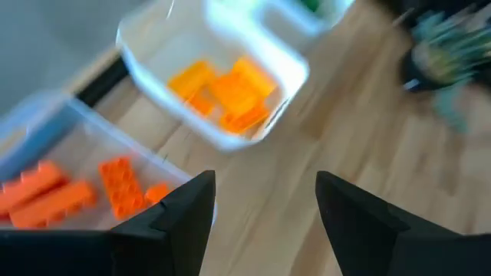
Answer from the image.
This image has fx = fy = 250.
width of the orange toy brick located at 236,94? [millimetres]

That'd be about 61 mm.

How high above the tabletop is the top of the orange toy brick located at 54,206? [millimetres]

It reaches 35 mm.

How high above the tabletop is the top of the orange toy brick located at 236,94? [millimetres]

It reaches 33 mm.

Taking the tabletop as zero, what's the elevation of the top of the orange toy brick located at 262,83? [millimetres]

It reaches 36 mm.

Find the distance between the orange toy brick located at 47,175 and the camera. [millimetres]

I'd estimate 239 mm.

